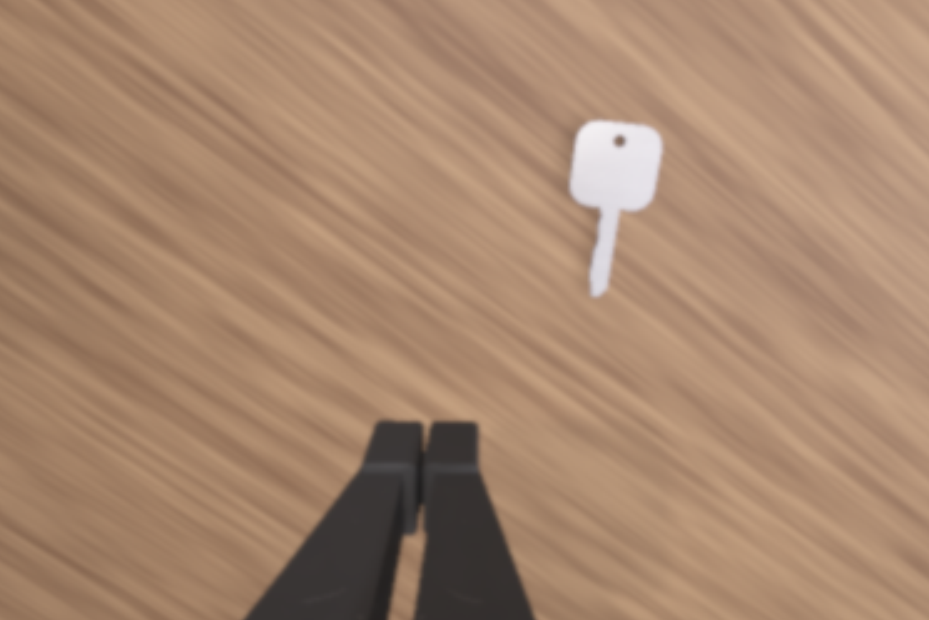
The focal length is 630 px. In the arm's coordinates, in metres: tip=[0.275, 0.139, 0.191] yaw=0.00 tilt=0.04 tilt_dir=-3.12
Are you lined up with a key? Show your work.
Key: pixel (613, 183)
Going straight down, the gripper lands at: (467, 287)
Gap right in the image ≈ 0.046 m
Gap up in the image ≈ 0.037 m
Image right, in the arm's axes = (cos(yaw), sin(yaw)) = (cos(0.00), sin(0.00)) = (1.000, 0.000)
Image up, in the arm's axes = (-sin(yaw), cos(yaw)) = (0.000, 1.000)
Move = gap right × image right + gap up × image up = 0.046 × (1.000, 0.000) + 0.037 × (0.000, 1.000) = (0.046, 0.037) m
New position = tip + move = (0.275, 0.139) + (0.046, 0.037) = (0.321, 0.176) m
Distance to move = √(0.046² + 0.037²) = 0.059 m
Lined up (within 0.02 m)? 0.059 ≥ 0.02, so no
